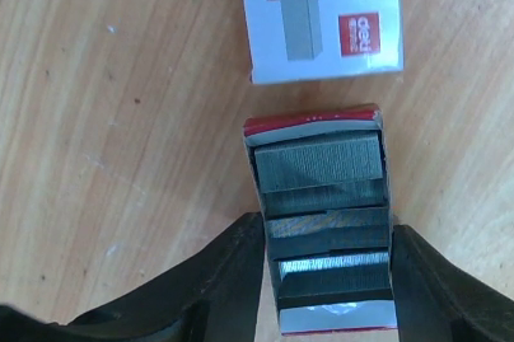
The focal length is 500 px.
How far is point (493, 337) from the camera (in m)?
0.065
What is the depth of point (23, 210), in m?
0.155
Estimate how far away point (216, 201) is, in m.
0.152
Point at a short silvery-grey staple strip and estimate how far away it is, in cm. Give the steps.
Location: (335, 158)
Edge pixels: (257, 169), (381, 153)
Apparent span = √((381 - 257)² + (169 - 153)²) = 125 px
Real span ≈ 3.4 cm
Distance from the camera = focal length · real span / apparent span = 500 · 3.4 / 125 = 13.6 cm
